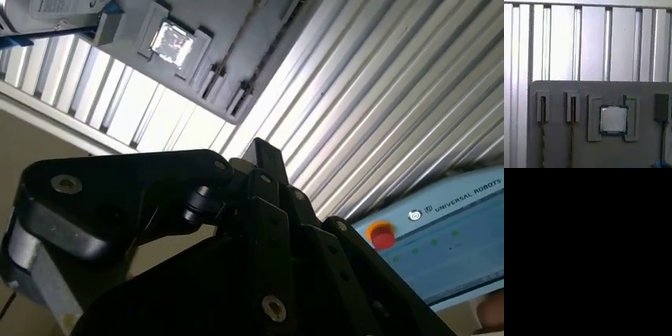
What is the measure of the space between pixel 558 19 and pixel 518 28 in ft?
0.168

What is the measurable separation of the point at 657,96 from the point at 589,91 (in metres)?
0.084

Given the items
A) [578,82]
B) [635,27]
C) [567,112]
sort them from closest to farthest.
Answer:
[567,112] < [578,82] < [635,27]

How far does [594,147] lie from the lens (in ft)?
1.218

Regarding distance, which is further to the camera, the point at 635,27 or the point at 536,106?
the point at 635,27

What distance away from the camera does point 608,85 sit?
1.235ft

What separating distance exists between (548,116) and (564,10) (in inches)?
5.38

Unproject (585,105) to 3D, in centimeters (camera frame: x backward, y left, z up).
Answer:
(-36.7, 0.4, -2.7)

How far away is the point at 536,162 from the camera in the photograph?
35.6cm

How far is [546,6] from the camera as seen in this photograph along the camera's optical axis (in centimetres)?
37.3

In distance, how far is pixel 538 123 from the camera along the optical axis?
14.05 inches

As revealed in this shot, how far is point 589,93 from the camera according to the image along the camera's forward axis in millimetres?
369

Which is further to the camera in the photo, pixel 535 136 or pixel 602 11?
pixel 602 11

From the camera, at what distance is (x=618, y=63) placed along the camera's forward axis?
38.8 cm

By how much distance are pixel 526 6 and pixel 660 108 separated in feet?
0.686

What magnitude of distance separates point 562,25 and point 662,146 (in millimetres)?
200

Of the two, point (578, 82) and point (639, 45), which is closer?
point (578, 82)

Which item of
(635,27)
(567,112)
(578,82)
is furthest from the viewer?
(635,27)

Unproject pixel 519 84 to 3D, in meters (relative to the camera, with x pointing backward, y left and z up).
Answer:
(-0.362, 0.087, 0.000)

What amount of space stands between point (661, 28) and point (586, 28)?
97 millimetres

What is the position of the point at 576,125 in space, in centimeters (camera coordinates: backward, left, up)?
(-36.6, 1.5, -5.2)

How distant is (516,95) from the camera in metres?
0.362

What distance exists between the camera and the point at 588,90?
370mm
